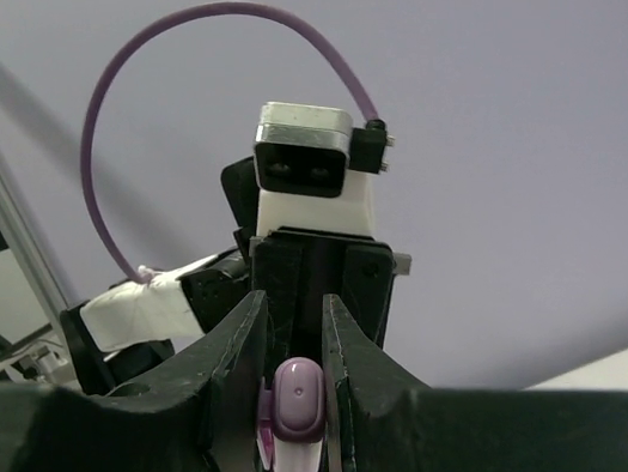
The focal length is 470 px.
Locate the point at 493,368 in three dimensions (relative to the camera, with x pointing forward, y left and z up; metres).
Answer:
(0.794, -0.306, -0.226)

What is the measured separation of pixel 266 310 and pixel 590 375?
2.325 feet

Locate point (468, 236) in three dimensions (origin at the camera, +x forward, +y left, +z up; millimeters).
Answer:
(754, -247, -1)

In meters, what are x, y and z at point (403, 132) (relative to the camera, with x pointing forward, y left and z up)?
(0.718, -0.136, 0.157)

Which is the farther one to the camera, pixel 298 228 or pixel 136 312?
pixel 136 312

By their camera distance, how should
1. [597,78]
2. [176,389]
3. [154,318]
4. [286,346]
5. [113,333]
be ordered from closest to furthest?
1. [176,389]
2. [286,346]
3. [154,318]
4. [113,333]
5. [597,78]

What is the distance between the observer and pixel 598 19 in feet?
2.346

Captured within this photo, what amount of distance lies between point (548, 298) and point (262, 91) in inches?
22.55

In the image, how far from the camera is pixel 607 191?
0.762 meters

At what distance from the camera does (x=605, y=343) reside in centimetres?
80.4

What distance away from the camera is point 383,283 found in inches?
8.75

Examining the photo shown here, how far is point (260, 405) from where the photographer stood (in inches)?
4.51

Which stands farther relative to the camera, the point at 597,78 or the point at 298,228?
the point at 597,78

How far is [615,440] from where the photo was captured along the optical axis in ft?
0.104

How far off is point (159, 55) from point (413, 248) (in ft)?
1.562

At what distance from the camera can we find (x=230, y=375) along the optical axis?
0.281 feet

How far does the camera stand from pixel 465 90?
71.6 cm

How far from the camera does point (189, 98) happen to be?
0.684 metres

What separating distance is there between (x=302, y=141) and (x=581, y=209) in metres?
0.712

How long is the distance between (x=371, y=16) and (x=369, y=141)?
0.550m

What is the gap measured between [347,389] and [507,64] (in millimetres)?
755

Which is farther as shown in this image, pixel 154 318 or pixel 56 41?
pixel 56 41

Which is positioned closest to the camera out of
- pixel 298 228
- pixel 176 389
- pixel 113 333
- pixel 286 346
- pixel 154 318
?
pixel 176 389
